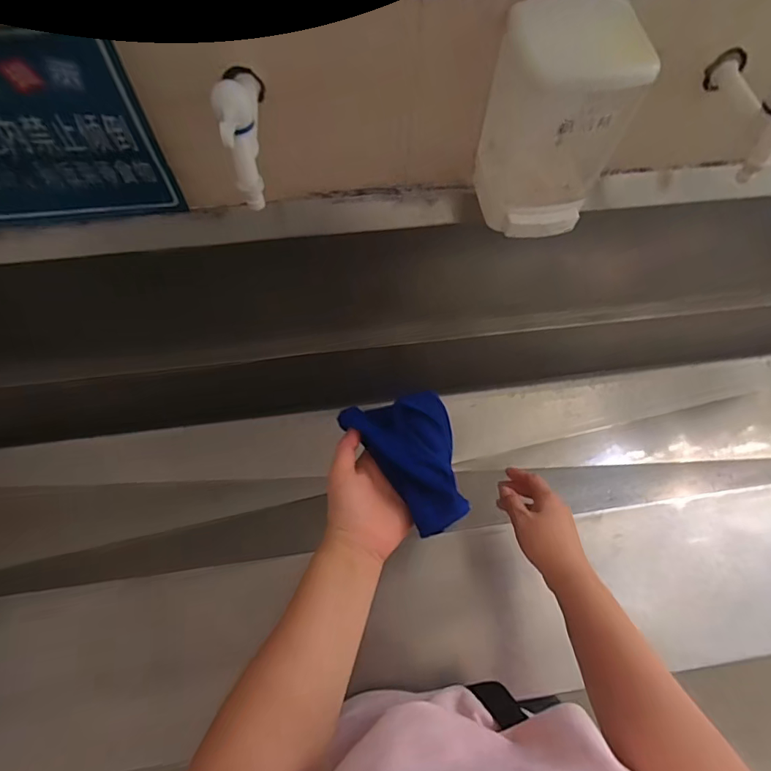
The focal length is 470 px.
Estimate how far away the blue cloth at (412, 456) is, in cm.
47.5
